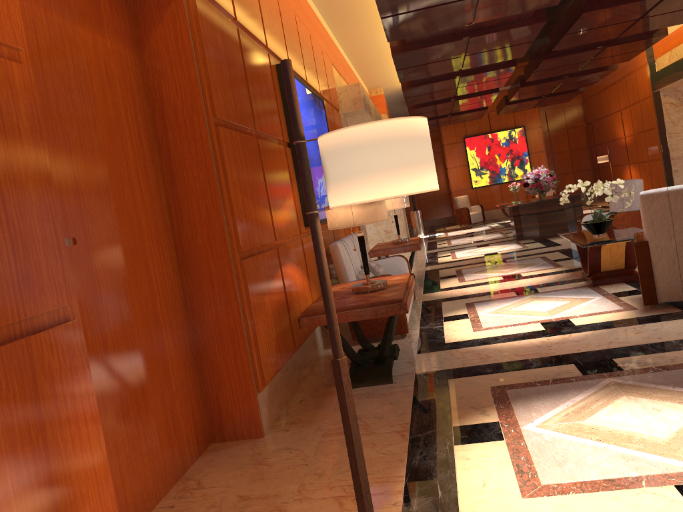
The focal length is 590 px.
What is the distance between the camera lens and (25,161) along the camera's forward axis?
68.4 inches

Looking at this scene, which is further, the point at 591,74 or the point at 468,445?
the point at 591,74

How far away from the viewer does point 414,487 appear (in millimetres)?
2550

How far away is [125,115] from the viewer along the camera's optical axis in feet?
10.3

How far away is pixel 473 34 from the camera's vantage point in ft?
27.2

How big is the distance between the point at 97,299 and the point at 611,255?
512cm

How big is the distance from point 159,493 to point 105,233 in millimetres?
1281

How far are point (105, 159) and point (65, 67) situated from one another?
45 centimetres

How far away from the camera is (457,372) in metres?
4.04

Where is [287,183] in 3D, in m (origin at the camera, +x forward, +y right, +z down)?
(4.86, -0.45, -0.41)

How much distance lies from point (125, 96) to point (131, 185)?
498 mm

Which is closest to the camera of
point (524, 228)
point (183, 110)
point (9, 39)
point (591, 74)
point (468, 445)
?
point (9, 39)

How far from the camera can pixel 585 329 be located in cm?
455

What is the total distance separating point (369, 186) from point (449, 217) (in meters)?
21.1

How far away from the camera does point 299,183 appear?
17.1 ft

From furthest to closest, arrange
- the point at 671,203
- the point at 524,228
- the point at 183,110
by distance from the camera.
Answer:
1. the point at 524,228
2. the point at 671,203
3. the point at 183,110

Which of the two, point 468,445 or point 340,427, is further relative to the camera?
point 340,427

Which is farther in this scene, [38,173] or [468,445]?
[468,445]

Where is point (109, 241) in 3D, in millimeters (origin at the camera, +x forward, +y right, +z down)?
(2795, -1096, 41)

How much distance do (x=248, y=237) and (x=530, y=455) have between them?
78.2 inches

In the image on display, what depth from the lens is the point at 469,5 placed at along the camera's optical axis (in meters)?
6.79

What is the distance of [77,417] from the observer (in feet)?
5.82

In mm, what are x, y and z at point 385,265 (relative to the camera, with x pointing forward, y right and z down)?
(6911, 519, 382)
